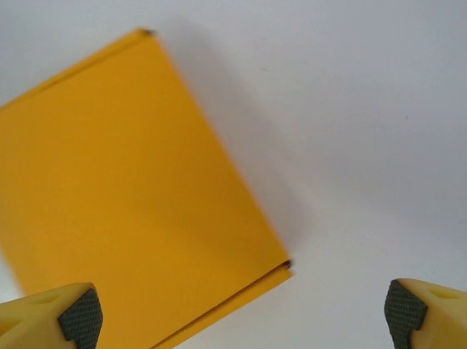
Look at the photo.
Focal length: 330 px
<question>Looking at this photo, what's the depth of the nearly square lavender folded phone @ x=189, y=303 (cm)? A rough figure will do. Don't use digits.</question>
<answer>no nearly square lavender folded phone in this image</answer>
<question>The paper box @ x=116, y=200 is to the right of the end effector, true? (yes/no)</question>
<answer>no</answer>
